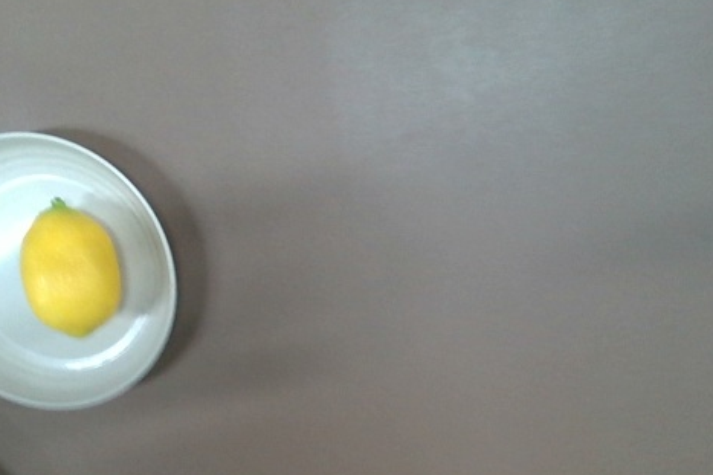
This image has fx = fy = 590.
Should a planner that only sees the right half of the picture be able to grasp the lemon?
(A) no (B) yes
(A) no
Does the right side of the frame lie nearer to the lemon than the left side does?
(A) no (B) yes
(A) no
